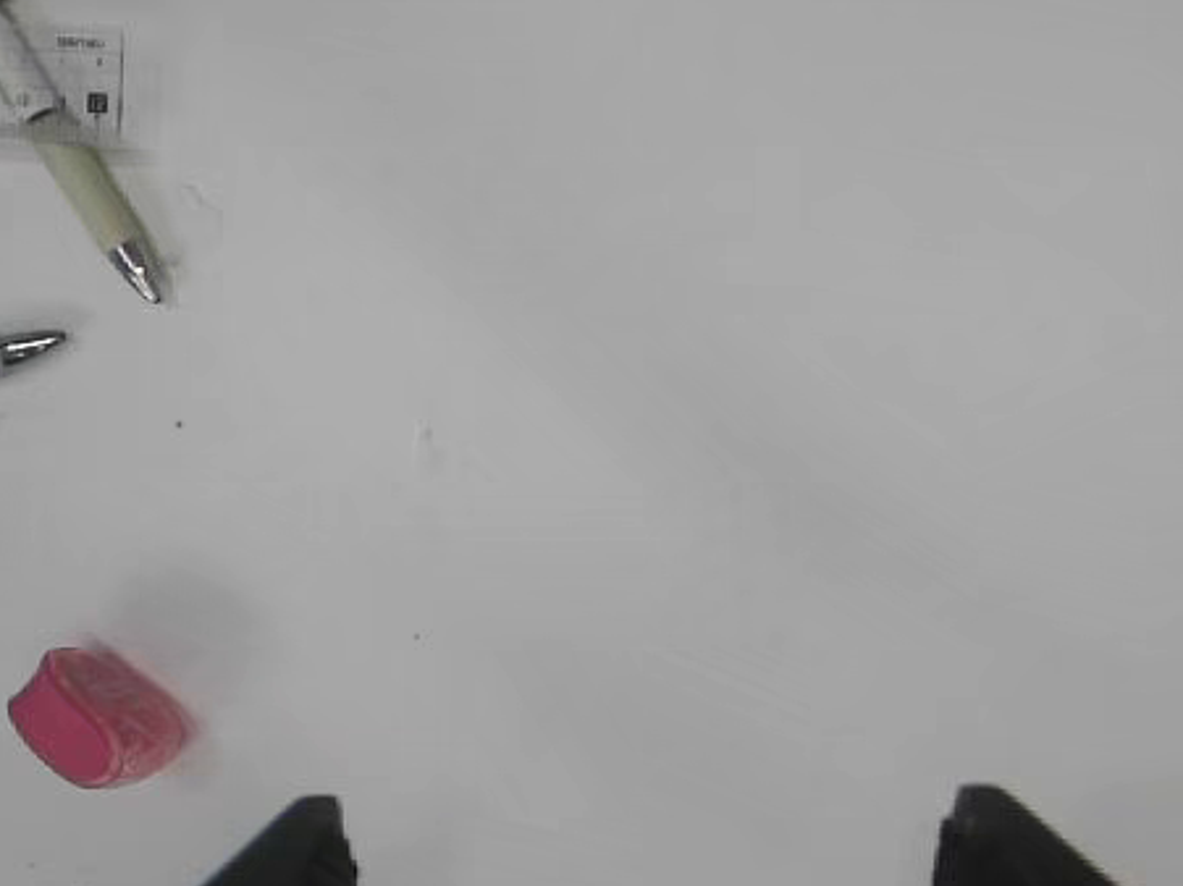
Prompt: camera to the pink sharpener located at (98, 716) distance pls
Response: Looks like 323 millimeters.

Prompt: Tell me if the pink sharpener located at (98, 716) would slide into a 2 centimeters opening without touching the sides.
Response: no

